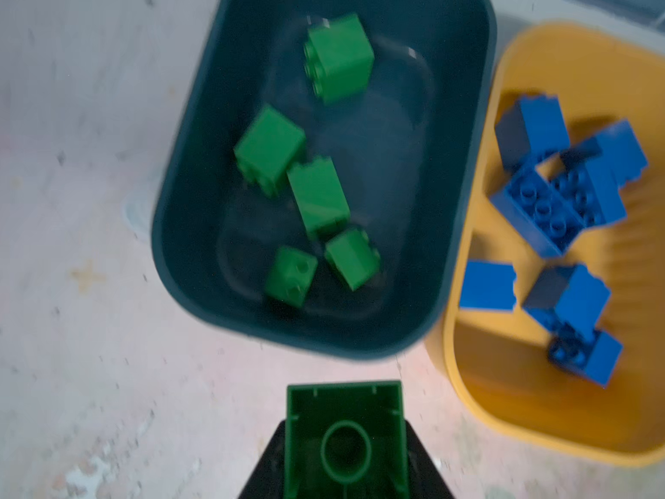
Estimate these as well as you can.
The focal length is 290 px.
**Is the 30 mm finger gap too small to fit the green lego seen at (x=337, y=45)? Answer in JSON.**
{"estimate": true}

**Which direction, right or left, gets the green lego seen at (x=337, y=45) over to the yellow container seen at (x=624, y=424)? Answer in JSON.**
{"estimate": "right"}

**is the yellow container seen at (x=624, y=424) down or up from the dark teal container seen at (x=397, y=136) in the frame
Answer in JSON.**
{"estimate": "down"}

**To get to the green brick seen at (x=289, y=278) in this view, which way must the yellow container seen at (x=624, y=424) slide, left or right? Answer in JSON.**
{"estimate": "left"}

